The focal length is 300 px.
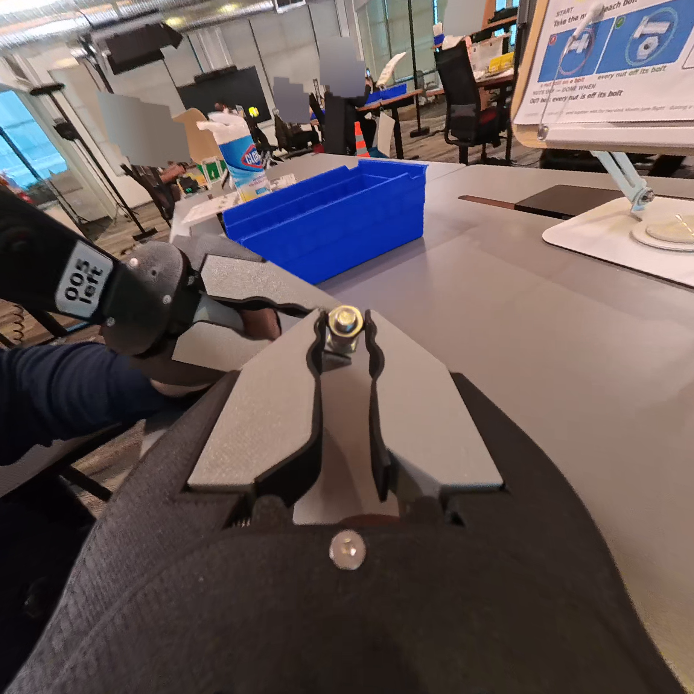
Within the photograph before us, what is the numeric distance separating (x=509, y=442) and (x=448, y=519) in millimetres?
24

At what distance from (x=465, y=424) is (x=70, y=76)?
7939mm

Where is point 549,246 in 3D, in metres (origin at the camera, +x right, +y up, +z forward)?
(0.254, 0.127, 0.378)

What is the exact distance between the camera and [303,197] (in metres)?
0.561

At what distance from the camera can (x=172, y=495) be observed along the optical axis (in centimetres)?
6.2

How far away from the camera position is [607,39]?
0.838ft

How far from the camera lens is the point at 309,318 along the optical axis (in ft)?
0.402

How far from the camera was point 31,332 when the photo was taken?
2.800 meters

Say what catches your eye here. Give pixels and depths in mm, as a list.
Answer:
- blue bin [329,222]: 399 mm
- nut [345,319]: 137 mm

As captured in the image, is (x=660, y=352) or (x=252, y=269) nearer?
(x=252, y=269)

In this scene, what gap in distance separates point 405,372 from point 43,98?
7.850m

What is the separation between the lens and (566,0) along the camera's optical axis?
10.91 inches

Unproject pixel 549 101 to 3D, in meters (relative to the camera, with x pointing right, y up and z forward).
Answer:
(0.207, 0.253, 0.305)

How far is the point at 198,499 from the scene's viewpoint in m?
0.061

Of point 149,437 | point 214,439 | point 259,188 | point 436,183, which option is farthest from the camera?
point 259,188

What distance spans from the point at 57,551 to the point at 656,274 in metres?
0.636

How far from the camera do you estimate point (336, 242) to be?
424 millimetres

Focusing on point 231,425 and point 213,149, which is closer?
point 231,425
